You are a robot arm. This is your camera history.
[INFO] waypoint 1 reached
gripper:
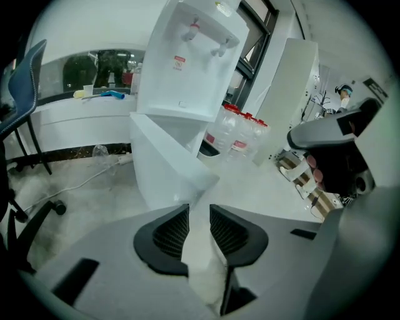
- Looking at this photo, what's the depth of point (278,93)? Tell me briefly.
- Approximately 78.4 cm.
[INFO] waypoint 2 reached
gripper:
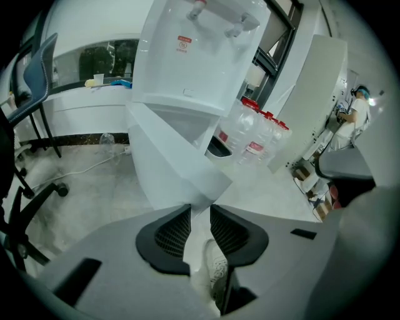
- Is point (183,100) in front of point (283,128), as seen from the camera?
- yes
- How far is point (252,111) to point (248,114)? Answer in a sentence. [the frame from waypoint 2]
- It comes to 3.4 cm.
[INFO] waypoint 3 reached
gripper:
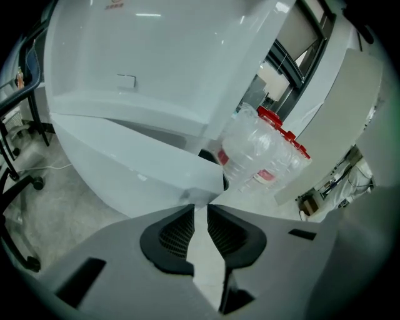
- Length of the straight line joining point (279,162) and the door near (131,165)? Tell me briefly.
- Somewhere around 64.4 cm.
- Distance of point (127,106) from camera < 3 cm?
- no
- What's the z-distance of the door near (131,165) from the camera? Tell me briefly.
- Somewhere near 7.7 cm.
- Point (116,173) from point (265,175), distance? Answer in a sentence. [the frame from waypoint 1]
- It's about 144.0 cm.
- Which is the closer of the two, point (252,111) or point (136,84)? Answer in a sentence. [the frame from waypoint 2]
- Point (136,84) is nearer the lens.
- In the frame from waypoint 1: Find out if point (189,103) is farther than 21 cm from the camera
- yes
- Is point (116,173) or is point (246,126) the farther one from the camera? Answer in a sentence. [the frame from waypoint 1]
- Point (246,126) lies farther out.
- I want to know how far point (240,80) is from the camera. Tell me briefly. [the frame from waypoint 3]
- Roughly 8.5 cm.
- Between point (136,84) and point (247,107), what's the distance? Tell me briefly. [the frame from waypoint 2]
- Around 56.8 cm, point to point.
